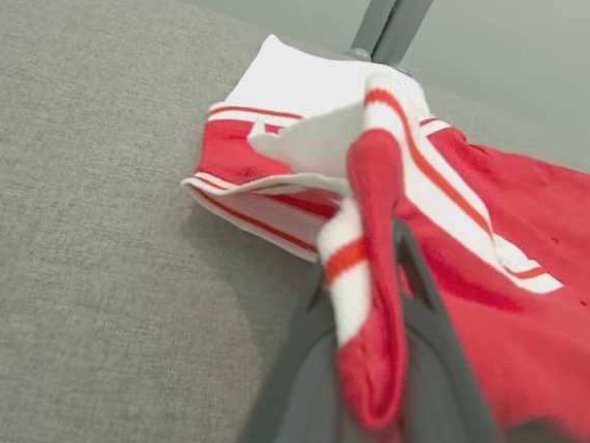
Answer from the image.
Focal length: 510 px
- Give me the range from the camera to the spot at column 58, row 434. Measure in centimetres. Just the number.
= 16.3
- Quick check: how far is the spot at column 38, row 197 from the spot at column 223, row 402 in centimetres? Just the number.
= 11.2
- In this picture, how far from the camera is the spot at column 223, row 402 in centimetres? Just the number.
= 18.2
- between the spot at column 404, row 361 and the spot at column 38, row 197 which is further from camera
= spot at column 38, row 197
- checking depth order, the spot at column 555, row 107 or the spot at column 96, row 278 nearer the camera?
= spot at column 96, row 278
